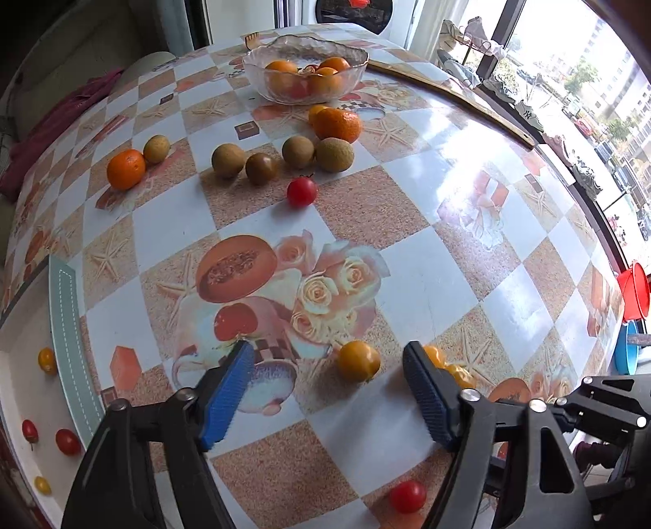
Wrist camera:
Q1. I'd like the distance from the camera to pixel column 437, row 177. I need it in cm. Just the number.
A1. 18

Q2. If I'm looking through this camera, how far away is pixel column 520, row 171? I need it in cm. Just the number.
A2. 20

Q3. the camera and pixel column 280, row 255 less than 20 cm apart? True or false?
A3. True

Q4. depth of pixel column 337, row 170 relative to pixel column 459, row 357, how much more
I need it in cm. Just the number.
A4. 3

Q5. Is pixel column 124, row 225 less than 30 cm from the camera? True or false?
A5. True

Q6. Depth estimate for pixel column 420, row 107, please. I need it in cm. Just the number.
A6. 22

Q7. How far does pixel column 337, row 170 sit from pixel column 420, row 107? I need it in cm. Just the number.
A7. 17

